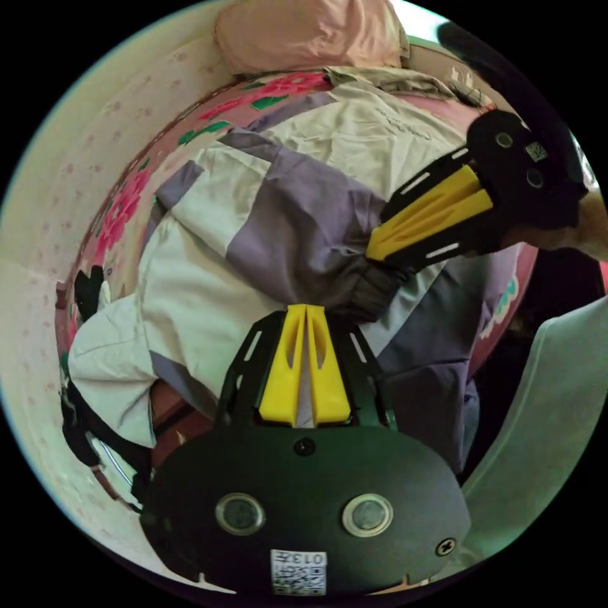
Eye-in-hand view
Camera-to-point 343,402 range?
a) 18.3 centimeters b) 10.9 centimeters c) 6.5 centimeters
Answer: c
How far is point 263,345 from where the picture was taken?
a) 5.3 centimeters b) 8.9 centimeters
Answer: b
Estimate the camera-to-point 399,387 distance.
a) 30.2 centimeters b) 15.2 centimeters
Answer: b
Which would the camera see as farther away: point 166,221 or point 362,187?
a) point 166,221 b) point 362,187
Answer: a
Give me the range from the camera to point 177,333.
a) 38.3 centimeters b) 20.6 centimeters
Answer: b
